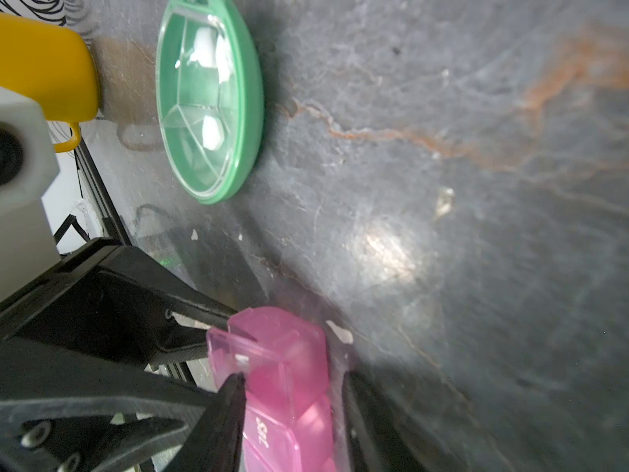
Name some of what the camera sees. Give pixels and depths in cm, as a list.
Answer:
- strip (282, 368): 8.5 cm

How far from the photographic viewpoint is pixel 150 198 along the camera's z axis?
0.697ft

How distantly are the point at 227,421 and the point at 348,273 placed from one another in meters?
0.05

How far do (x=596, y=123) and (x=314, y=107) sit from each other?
6.2 centimetres

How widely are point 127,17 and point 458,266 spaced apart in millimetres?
240

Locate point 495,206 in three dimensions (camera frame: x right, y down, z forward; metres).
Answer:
(0.037, -0.006, 0.058)

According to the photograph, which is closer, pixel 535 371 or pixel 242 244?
pixel 535 371

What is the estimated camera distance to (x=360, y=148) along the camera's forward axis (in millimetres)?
76

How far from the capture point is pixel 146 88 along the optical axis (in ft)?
0.56

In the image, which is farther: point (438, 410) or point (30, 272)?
point (30, 272)

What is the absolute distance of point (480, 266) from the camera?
6.3 cm

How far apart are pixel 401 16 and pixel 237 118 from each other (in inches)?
2.03

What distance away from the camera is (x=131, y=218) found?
273 mm

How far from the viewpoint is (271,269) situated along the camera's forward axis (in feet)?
0.38

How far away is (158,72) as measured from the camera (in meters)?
0.12

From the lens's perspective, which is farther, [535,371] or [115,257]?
[115,257]

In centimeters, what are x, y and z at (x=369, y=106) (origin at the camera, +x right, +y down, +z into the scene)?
(1.4, -3.2, 7.1)

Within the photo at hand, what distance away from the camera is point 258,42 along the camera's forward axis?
0.305 ft
